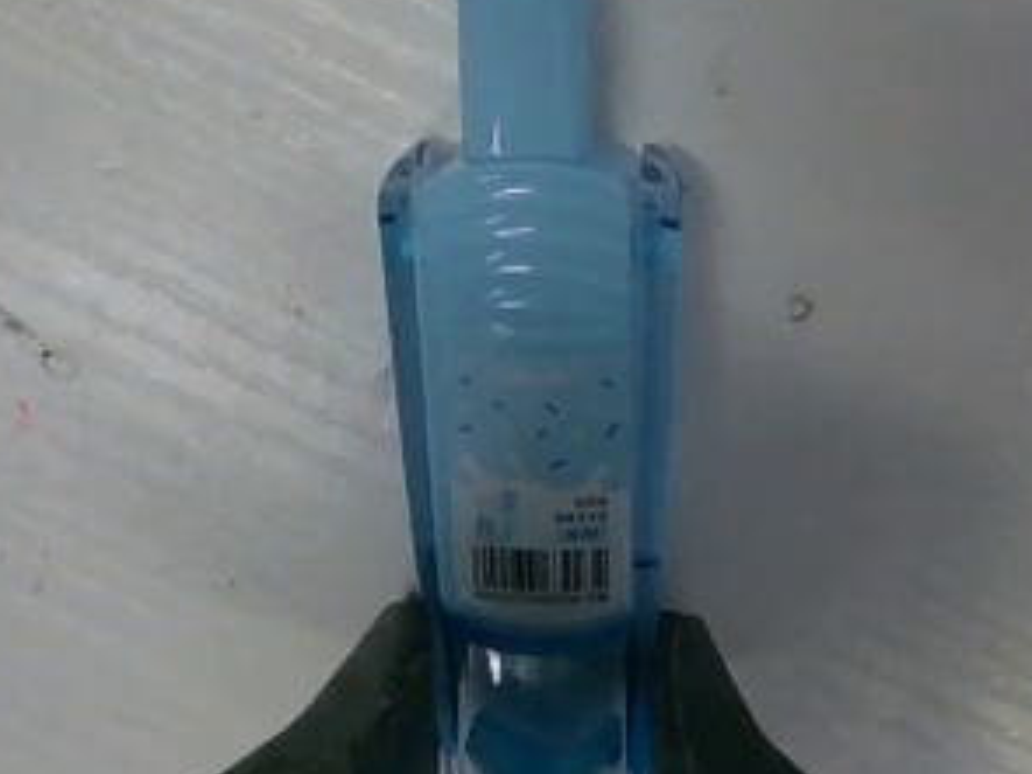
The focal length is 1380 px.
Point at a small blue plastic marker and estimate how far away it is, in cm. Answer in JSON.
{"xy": [536, 236], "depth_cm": 11.5}
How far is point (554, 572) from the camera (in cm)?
12.7
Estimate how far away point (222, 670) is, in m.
0.151
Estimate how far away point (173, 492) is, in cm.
14.2
